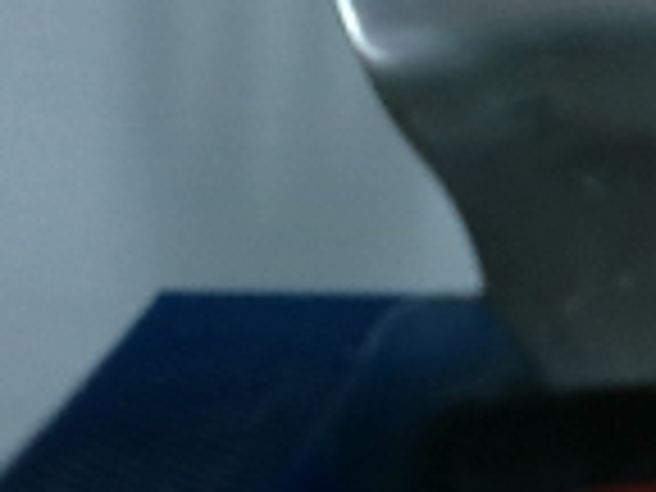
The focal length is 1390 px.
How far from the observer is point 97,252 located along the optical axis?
19.1cm

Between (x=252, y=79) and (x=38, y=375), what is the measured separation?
0.162 ft

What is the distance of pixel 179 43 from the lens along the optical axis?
0.663ft

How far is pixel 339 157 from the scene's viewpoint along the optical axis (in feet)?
0.637

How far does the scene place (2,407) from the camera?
0.604 ft

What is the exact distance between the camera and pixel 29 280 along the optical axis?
19.0 centimetres

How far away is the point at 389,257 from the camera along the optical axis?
188 millimetres

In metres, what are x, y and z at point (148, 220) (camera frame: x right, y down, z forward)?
(-0.024, -0.003, 0.192)

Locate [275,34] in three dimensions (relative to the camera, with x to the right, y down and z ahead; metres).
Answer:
(-0.008, -0.031, 0.202)

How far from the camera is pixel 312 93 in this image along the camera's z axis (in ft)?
0.650

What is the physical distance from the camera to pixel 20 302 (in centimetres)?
18.9

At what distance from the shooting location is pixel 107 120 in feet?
0.650

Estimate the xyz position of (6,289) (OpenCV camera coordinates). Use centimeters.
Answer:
(-4.1, 0.5, 19.0)
